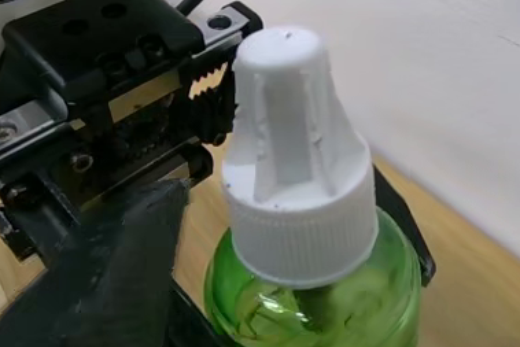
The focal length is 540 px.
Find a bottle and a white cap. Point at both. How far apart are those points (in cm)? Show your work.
Bottle: at (312, 291), depth ≈ 9.5 cm
White cap: at (297, 172), depth ≈ 8.5 cm
Offset across the image ≈ 2.2 cm
Depth offset = 9.5 - 8.5 = 1.0 cm
Straight-line distance = √(offset across the image² + depth offset²) = √(2.2² + 1.0²) = 2.4 cm
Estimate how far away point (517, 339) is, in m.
0.29
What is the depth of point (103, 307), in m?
0.07
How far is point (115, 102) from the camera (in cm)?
12.0
